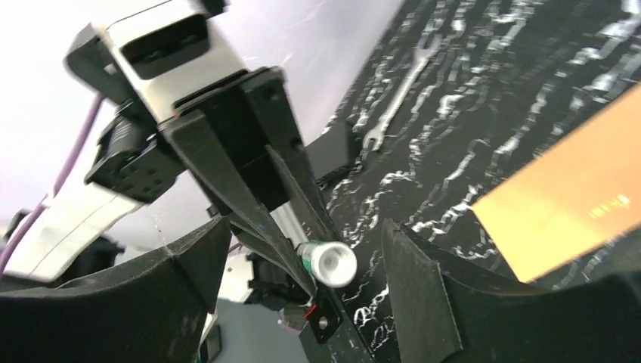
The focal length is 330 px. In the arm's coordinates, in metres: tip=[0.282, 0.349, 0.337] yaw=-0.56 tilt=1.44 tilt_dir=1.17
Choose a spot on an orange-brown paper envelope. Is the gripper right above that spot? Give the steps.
Orange-brown paper envelope: pixel (564, 206)
Going straight down, the gripper lands at: (555, 294)
Error right in the picture ≈ 0.036 m
Error up in the picture ≈ 0.085 m
Picture right, in the arm's axes = (cos(yaw), sin(yaw)) = (cos(-0.56), sin(-0.56)) = (0.847, -0.531)
Picture up, in the arm's axes = (-sin(yaw), cos(yaw)) = (0.531, 0.847)
Move = error right * picture right + error up * picture up = 0.036 * (0.847, -0.531) + 0.085 * (0.531, 0.847) = (0.076, 0.053) m
Goal = tip + move = (0.282, 0.349) + (0.076, 0.053) = (0.358, 0.402) m
Distance to move = sqrt(0.076^2 + 0.053^2) = 0.093 m
Lined up (within 0.02 m)? 0.093 >= 0.02, so no
